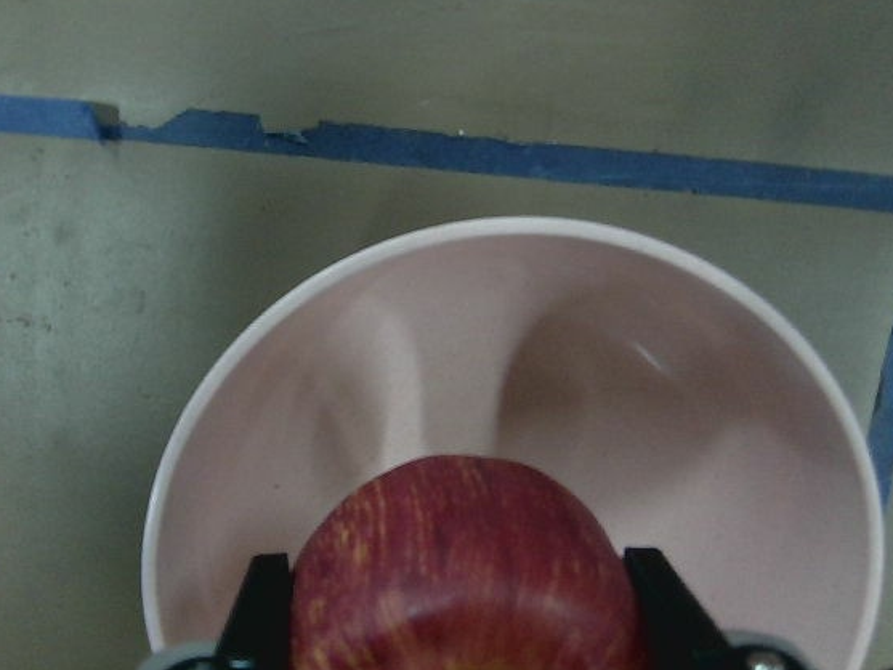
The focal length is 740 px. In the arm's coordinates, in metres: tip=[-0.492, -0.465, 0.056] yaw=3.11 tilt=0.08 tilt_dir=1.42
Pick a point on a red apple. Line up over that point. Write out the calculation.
Red apple: at (460, 579)
Where the gripper would land: (439, 476)
Offset right in the picture ≈ -0.001 m
Offset up in the picture ≈ 0.021 m (measured in the arm's xy plane; from this camera angle, the point appears below the landing spot)
Picture right, in the arm's axes = (cos(yaw), sin(yaw)) = (cos(3.11), sin(3.11)) = (-1.000, 0.032)
Picture up, in the arm's axes = (-sin(yaw), cos(yaw)) = (-0.032, -1.000)
Move = offset right * picture right + offset up * picture up = -0.001 * (-1.000, 0.032) + 0.021 * (-0.032, -1.000) = (0.000, -0.021) m
Target = tip + move = (-0.492, -0.465) + (0.000, -0.021) = (-0.492, -0.486) m
Distance to move = sqrt(0.000^2 + (-0.021)^2) = 0.021 m
Already lined up (within 0.02 m)? 0.021 >= 0.02, so no
